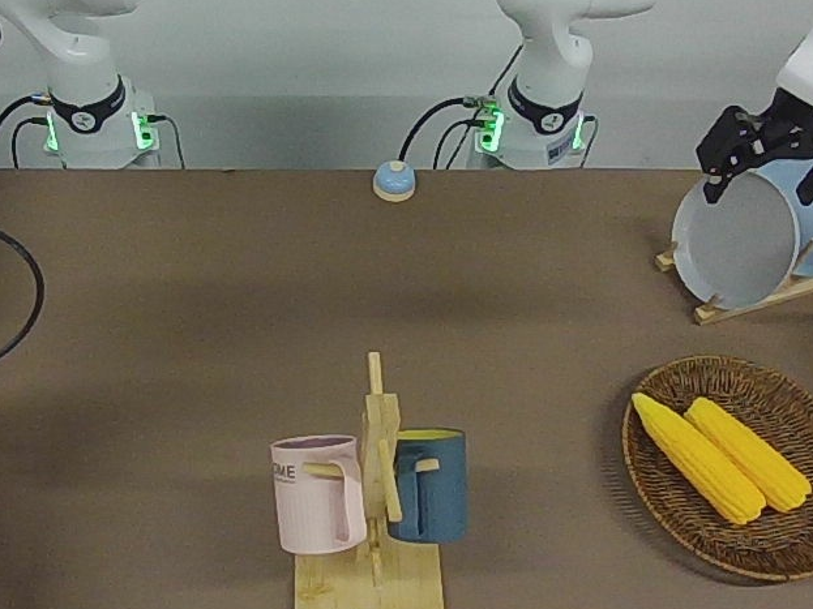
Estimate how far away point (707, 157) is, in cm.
72.5
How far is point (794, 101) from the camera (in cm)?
65.6
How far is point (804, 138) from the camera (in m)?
0.693
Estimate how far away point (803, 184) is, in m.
0.768
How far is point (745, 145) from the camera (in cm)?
72.0
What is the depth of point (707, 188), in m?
0.753
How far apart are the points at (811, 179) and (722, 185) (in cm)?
9.2
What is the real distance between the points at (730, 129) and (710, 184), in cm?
6.9
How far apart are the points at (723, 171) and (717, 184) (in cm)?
2.3
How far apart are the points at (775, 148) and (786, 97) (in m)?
0.049
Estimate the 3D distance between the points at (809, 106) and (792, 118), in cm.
1.8
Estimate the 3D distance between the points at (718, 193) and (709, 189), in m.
0.009
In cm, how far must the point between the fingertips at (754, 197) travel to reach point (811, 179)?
4.9
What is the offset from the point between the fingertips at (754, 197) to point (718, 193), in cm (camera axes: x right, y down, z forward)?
-4.7, 0.0, -2.3
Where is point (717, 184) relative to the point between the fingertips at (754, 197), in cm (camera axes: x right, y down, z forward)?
-4.9, -0.8, -2.6
